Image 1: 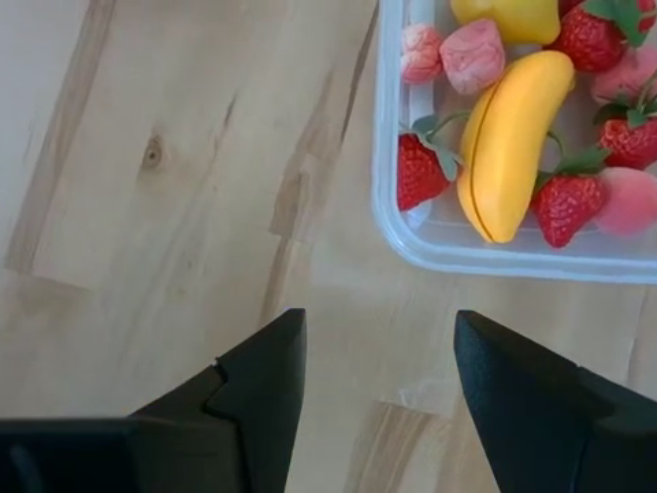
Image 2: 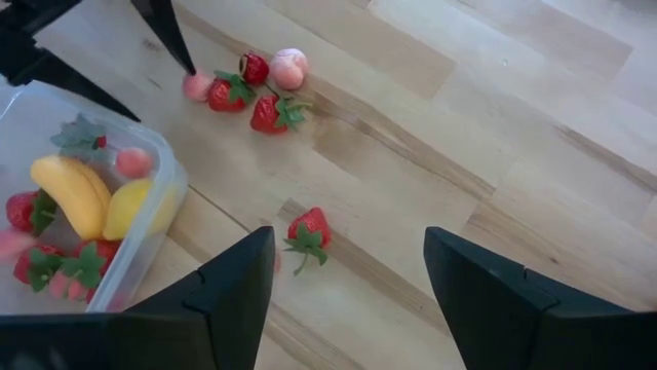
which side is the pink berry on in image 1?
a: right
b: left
a

